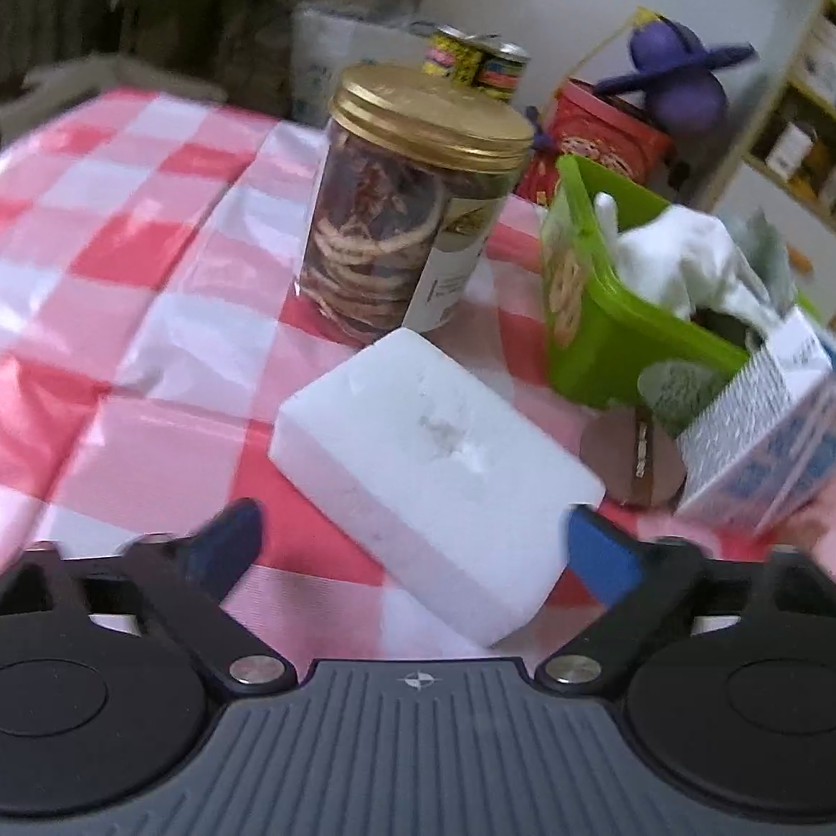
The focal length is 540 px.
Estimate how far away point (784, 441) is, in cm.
18.8
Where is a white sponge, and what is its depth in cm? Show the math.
Position in the image: (433, 457)
Edges: (314, 381), (558, 578)
Size in pixels = √((558 − 314)² + (578 − 381)²) = 314 px
Actual size ≈ 9.9 cm
Distance = focal length × actual size / size in pixels = 540 × 9.9 / 314 = 17.0 cm
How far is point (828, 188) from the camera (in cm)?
83.8
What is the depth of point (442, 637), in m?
0.163
